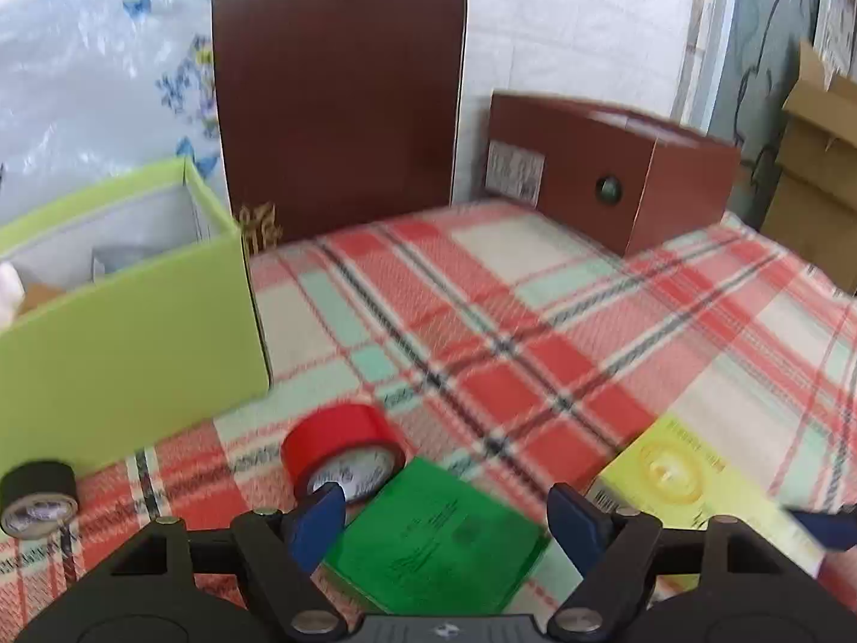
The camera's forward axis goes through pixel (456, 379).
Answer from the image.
1. Estimate the offset from the camera to the red tape roll in inches, expressed along x right, y up, z backward.
(-1.3, -0.9, -6.0)
